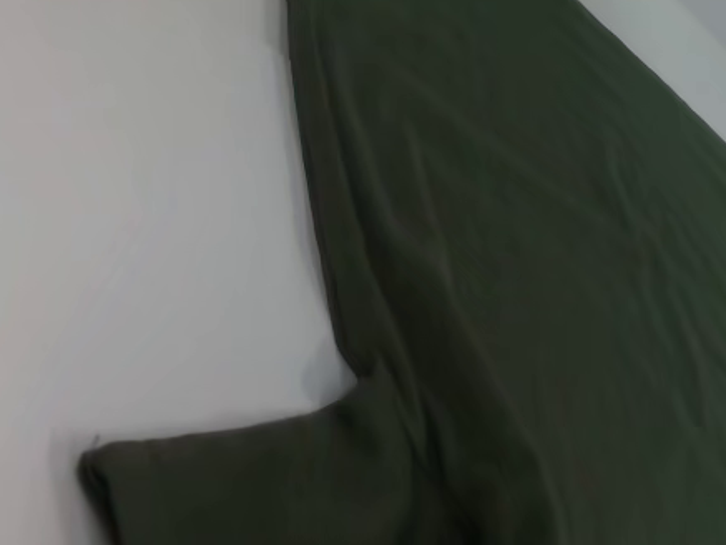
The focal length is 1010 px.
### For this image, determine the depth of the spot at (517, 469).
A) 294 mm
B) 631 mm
A

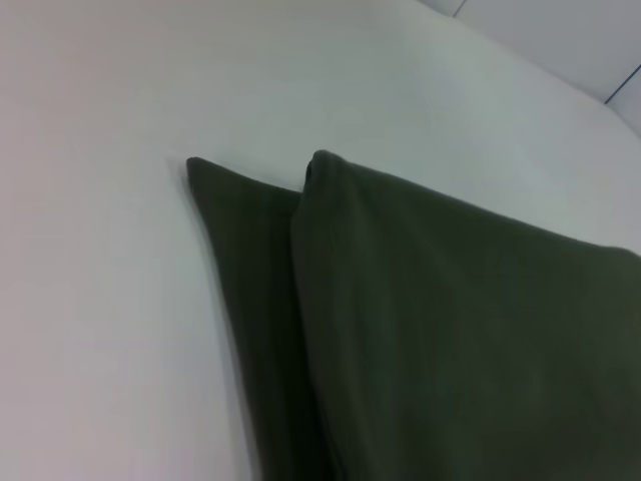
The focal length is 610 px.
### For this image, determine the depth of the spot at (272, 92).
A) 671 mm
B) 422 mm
B

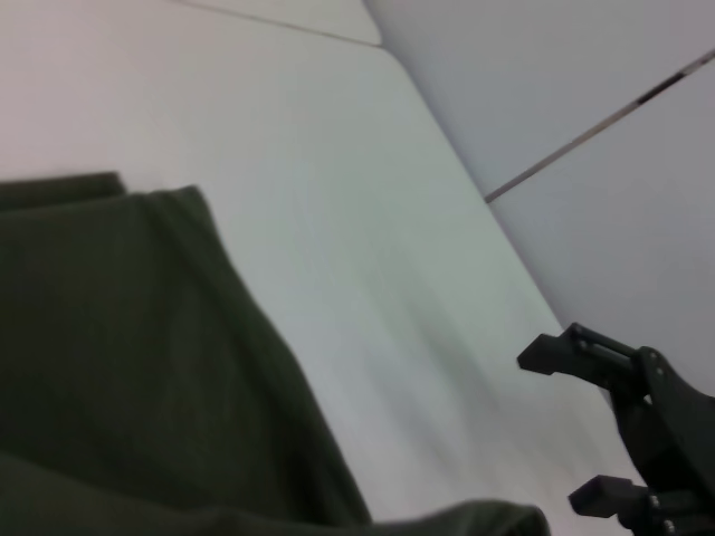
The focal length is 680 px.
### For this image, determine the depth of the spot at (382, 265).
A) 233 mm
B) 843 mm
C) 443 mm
C

